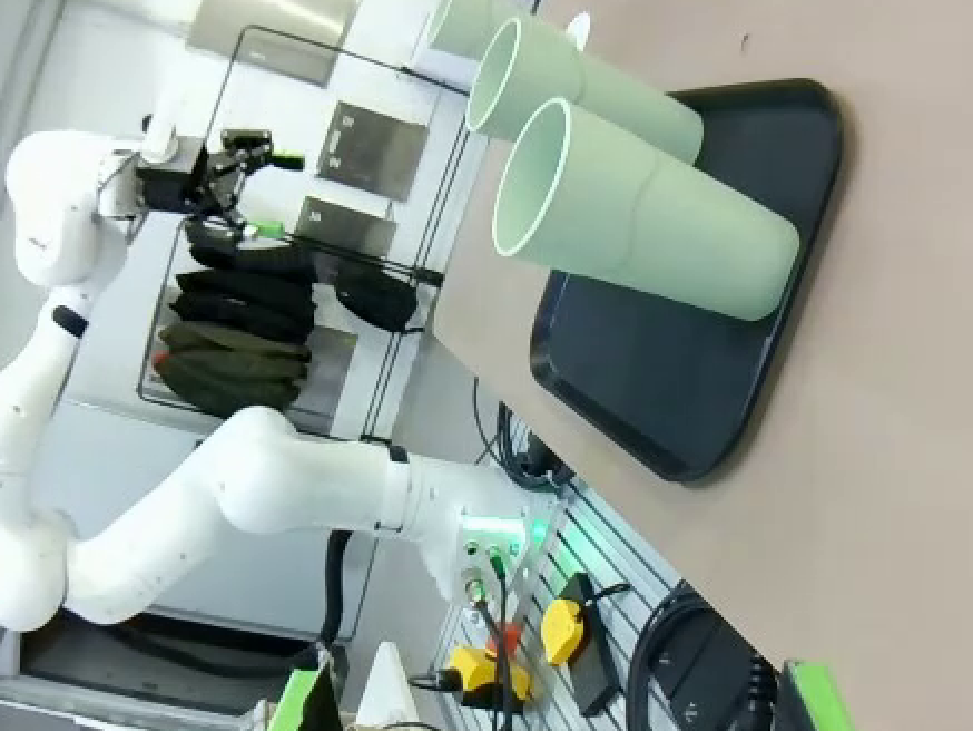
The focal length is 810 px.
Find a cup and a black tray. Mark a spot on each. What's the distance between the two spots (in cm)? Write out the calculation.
Cup: at (595, 201), depth ≈ 37.2 cm
Black tray: at (664, 373), depth ≈ 54.6 cm
Difference in the image plane ≈ 8.7 cm
Depth difference = 54.6 - 37.2 = 17.4 cm
Distance = √(difference in the image plane² + depth difference²) = √(8.7² + 17.4²) = 19.5 cm
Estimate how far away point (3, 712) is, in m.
3.01
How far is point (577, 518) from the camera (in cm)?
92.9
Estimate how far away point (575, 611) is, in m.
0.83
